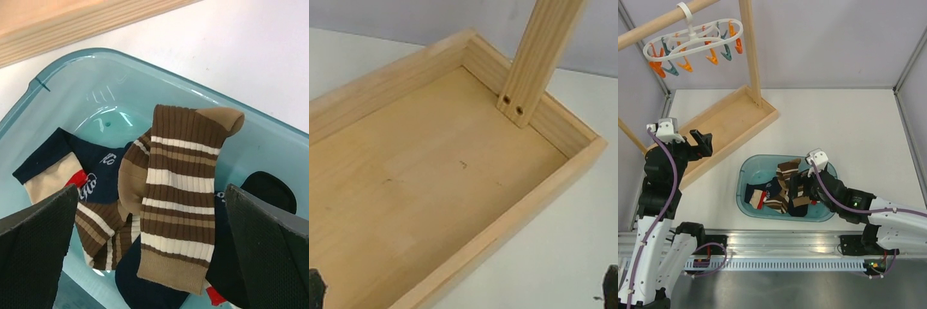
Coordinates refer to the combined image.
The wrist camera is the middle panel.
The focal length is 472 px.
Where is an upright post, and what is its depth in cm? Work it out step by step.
Location: (561, 12)
Endpoints: (533, 9), (572, 28)
Span in the image = √((572 − 533)² + (28 − 9)²) = 43 px
True span ≈ 4.7 cm
Distance from the camera = focal length × true span ÷ span in the image = 472 × 4.7 ÷ 43 = 51.6 cm
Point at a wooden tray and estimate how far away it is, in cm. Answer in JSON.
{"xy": [374, 203], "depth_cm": 49.2}
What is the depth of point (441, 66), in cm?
60.0
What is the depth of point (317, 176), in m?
0.494
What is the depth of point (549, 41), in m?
0.500
